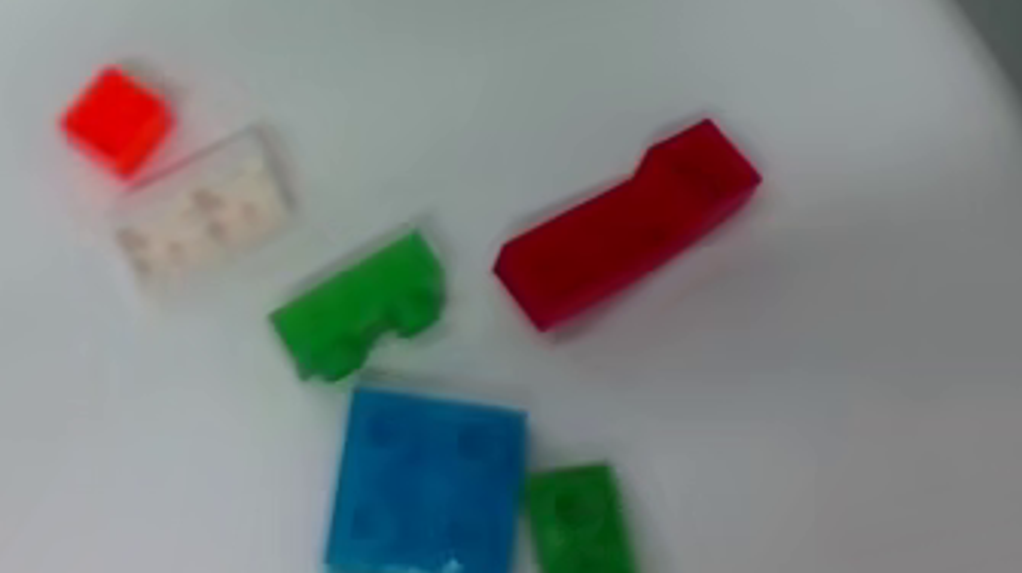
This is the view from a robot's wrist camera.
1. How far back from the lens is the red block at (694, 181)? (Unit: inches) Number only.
13.3
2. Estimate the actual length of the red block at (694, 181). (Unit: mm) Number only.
49
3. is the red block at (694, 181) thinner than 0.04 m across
Yes.
